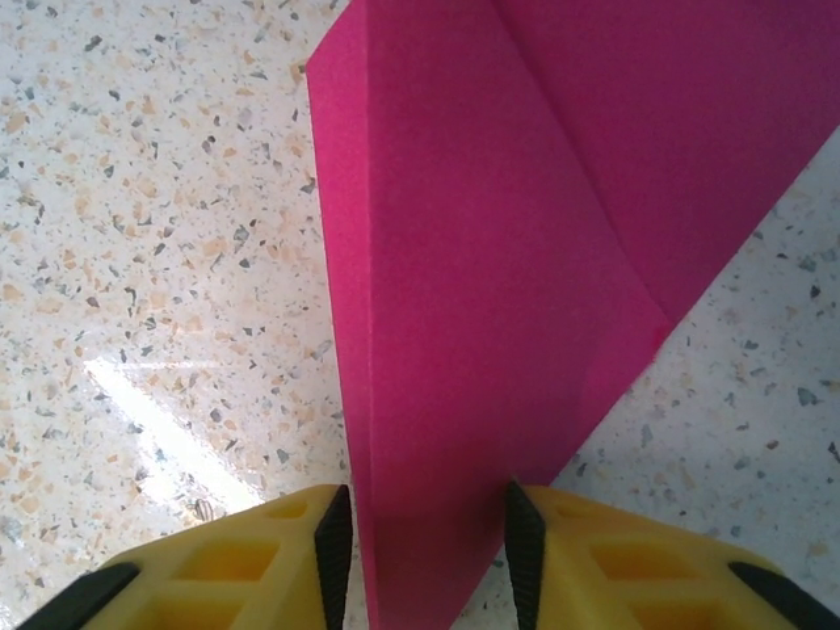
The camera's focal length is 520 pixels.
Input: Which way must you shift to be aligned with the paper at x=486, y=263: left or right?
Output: Right.
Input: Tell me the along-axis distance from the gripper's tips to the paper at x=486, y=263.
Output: 24 millimeters.
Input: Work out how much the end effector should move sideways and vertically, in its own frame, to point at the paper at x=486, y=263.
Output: 11 millimeters to the right; 39 millimeters up.
